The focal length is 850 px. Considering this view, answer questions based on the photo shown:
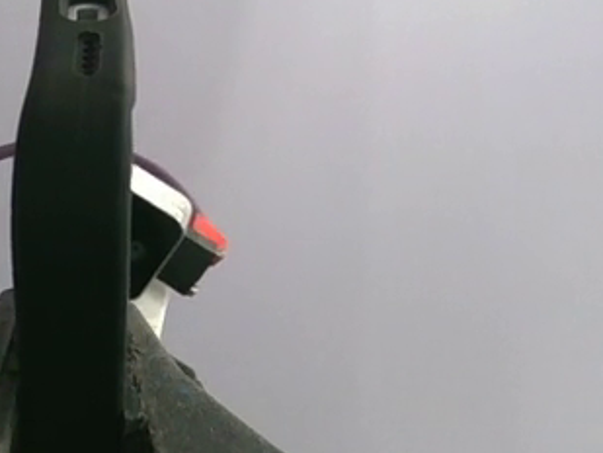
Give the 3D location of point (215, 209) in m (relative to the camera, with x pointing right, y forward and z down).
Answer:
(-0.083, 0.814, -0.016)

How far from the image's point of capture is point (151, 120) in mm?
806

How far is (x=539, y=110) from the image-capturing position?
35.56 inches

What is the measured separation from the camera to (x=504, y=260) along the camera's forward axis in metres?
0.888

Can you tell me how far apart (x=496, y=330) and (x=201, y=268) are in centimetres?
60.3

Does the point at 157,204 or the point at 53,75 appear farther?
the point at 157,204

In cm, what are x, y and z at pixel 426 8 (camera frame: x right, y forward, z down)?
(11.7, 88.3, -21.5)

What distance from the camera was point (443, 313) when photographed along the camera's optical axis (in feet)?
2.857

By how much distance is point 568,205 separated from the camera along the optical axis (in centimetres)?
90.6

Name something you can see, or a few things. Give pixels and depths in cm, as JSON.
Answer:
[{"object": "case", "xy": [73, 190], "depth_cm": 8.7}]

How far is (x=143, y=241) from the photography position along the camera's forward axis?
30.8 cm

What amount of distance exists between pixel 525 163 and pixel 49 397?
0.846m

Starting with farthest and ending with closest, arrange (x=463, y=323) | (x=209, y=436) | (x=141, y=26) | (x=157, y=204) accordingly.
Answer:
(x=463, y=323) → (x=141, y=26) → (x=157, y=204) → (x=209, y=436)

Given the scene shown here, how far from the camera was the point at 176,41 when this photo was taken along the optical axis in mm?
819

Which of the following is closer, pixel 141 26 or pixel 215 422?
pixel 215 422

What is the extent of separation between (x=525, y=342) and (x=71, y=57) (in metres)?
0.836

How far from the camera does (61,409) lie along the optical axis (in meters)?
0.089

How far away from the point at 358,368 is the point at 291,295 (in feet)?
0.306
